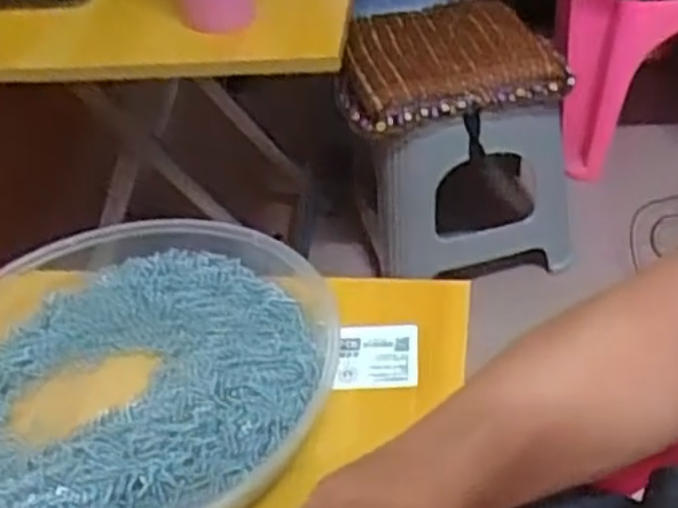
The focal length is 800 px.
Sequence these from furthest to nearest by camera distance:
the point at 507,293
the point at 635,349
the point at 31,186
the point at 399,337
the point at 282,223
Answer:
the point at 282,223, the point at 507,293, the point at 31,186, the point at 399,337, the point at 635,349

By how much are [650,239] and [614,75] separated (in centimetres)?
27.0

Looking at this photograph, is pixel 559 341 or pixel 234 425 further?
pixel 234 425

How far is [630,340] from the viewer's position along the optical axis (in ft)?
1.14

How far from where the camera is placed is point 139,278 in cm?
51.8

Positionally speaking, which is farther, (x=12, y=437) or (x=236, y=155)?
(x=236, y=155)

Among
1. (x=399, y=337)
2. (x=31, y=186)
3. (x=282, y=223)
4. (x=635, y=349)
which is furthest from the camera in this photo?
(x=282, y=223)

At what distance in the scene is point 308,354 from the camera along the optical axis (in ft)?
1.52

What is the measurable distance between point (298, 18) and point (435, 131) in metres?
0.58

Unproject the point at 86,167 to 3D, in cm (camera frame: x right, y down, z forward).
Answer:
(-31.4, -10.6, 109.0)

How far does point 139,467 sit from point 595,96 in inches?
42.56

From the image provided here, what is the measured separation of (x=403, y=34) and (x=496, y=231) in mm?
306

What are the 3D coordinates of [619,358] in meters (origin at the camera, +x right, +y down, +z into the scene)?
(0.126, 0.047, 0.345)

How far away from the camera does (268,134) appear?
1.30m

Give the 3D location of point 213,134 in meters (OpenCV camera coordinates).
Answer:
(-0.189, -0.182, 1.308)

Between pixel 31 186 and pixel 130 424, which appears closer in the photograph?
pixel 130 424

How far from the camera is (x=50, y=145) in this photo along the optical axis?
105.7cm

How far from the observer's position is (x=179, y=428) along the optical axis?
428 millimetres

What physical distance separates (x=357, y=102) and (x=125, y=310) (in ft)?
2.02

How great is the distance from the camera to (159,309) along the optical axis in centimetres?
50.3

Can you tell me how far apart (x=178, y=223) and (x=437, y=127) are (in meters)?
0.58

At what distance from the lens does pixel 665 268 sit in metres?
0.37

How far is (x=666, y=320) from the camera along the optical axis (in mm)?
348
